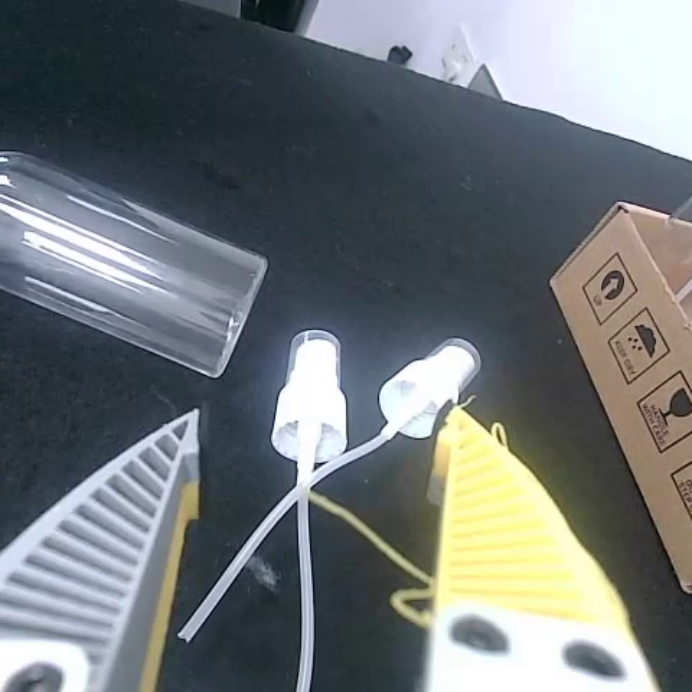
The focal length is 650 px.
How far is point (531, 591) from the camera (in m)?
0.09
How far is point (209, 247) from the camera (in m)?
0.22
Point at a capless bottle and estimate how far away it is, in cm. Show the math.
Location: (82, 261)
Endpoints: (44, 308), (96, 184)
Span in the image = sqrt((96 - 44)^2 + (308 - 184)^2) = 134 px
Actual span ≈ 4.5 cm
Distance from the camera = focal length * actual span / span in the image = 650 * 4.5 / 134 = 21.8 cm
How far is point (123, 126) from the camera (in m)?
0.30
